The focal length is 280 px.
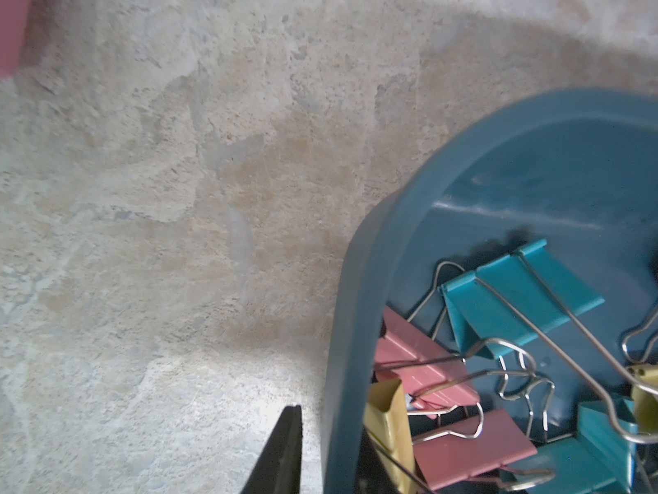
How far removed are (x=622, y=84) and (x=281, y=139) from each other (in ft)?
0.495

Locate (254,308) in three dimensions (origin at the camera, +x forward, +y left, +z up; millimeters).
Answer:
(113, 30, -24)

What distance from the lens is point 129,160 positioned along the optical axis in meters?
0.100

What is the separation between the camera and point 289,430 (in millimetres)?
81

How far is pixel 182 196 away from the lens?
4.10 inches

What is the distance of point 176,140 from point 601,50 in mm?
178

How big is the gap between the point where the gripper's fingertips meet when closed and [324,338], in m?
0.028

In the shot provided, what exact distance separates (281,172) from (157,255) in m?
0.056

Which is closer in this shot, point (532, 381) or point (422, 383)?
point (422, 383)

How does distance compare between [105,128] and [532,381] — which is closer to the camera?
[105,128]

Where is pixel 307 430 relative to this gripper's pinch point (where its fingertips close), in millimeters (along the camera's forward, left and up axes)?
(28, 9, -25)

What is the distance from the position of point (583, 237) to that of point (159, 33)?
0.615 feet

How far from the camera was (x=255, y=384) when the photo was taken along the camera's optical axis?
11.7cm

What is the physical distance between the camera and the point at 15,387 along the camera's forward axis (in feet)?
0.341

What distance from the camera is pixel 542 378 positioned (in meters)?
0.135

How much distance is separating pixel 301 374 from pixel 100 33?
0.138 m

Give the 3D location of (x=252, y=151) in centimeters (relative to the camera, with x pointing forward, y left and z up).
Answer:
(10.6, 2.9, 3.4)

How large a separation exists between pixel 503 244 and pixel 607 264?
0.179 feet

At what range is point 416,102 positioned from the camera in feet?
0.367

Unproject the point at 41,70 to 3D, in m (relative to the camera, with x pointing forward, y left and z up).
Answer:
(0.092, 0.096, 0.055)

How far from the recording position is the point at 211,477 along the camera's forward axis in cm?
12.0

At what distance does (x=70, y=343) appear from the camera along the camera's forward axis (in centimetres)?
10.5

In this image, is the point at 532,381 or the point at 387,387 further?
the point at 532,381

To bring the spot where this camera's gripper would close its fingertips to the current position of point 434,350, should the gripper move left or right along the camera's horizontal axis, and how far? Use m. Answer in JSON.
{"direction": "right", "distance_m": 0.045}

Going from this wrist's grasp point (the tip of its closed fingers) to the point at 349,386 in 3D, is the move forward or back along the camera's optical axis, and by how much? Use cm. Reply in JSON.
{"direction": "back", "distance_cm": 3.0}
